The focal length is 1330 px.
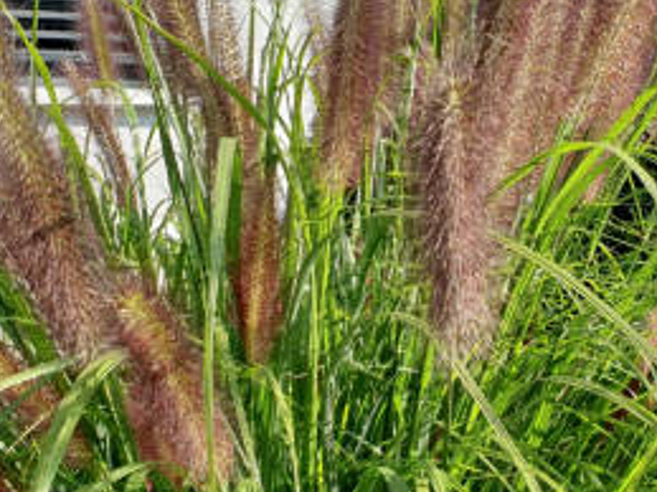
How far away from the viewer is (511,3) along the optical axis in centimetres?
140

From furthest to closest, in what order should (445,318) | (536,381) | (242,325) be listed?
(536,381)
(242,325)
(445,318)

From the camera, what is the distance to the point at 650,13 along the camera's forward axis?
149cm

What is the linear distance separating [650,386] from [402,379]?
0.30 meters

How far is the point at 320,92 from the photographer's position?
1508 millimetres

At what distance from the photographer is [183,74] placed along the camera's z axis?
147cm

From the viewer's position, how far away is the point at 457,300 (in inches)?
38.1

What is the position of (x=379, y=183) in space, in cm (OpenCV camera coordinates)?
(7, -9, 185)

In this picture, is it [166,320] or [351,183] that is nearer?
[166,320]

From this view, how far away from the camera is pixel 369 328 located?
1577 millimetres

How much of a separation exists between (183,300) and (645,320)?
55 centimetres

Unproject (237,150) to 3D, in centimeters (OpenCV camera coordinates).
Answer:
(-9, -10, 134)

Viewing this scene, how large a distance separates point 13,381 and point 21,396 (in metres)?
0.21

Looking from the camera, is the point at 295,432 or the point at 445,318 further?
the point at 295,432

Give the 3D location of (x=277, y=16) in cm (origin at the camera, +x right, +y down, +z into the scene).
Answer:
(-6, -27, 159)

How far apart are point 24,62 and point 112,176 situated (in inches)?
11.7

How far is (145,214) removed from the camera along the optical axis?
5.73 ft

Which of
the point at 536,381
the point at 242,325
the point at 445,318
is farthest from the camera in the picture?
the point at 536,381

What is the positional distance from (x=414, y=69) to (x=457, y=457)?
44cm

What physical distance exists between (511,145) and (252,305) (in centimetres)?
27

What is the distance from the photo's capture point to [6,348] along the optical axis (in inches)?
55.8

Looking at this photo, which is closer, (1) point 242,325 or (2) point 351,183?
(1) point 242,325

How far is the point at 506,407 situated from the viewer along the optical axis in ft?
4.93
